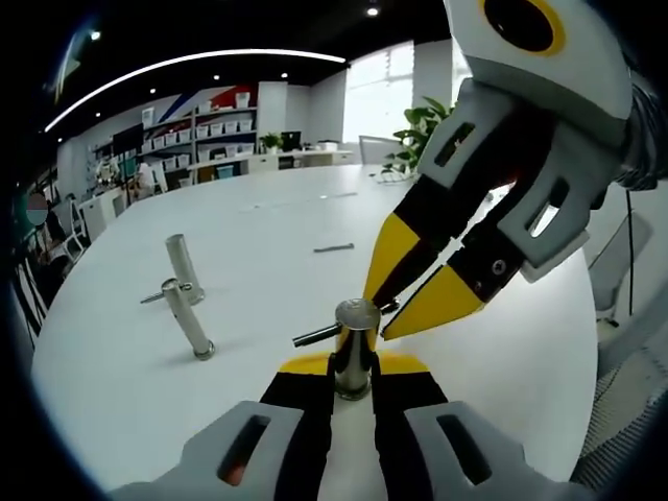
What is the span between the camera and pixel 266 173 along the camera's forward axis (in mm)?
884

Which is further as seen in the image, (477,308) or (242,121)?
(242,121)

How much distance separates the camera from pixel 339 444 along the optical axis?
0.281ft

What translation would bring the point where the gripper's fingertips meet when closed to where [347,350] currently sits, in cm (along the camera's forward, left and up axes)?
(-2.2, 0.4, 1.6)

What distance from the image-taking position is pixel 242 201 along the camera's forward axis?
473mm

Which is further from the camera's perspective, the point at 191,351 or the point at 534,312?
the point at 534,312

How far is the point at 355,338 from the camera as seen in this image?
0.089m

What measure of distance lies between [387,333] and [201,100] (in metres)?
5.795

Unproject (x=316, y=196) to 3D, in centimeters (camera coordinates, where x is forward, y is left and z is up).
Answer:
(50.8, 7.3, 14.0)

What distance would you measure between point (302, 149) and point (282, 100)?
2.256 meters

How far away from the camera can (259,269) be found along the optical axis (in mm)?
230

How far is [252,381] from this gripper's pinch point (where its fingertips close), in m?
0.068

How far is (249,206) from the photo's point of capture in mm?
440

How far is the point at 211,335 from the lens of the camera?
0.143 meters

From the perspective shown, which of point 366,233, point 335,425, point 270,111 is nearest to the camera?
point 335,425

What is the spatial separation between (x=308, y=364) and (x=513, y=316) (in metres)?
0.200

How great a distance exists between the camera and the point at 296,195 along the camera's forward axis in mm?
515

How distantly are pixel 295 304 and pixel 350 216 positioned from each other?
0.241m

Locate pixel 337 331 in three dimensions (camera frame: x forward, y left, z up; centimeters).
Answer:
(9.2, 0.4, -3.3)

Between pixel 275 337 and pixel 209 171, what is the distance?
4828 millimetres

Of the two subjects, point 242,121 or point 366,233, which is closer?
point 366,233

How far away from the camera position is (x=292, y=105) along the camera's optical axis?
451.9cm

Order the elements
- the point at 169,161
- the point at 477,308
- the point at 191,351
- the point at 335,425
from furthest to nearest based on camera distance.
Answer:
the point at 169,161 > the point at 191,351 > the point at 335,425 > the point at 477,308

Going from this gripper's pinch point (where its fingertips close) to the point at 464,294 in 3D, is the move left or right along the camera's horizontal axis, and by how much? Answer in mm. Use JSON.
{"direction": "right", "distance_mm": 39}

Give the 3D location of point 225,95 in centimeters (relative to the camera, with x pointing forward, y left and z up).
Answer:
(351.9, 281.1, 369.8)

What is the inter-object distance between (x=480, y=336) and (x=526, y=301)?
0.102m

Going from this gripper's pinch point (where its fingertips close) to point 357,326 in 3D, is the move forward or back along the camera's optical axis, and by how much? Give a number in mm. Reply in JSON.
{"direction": "back", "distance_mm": 28}
